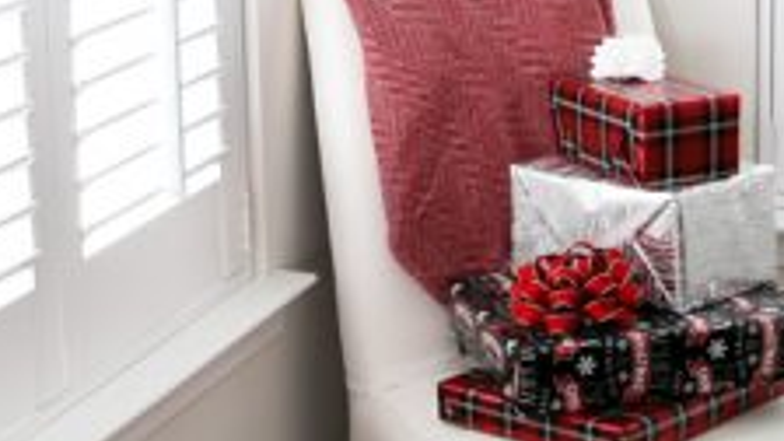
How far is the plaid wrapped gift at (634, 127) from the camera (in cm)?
242.6
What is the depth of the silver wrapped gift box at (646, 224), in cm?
241.6
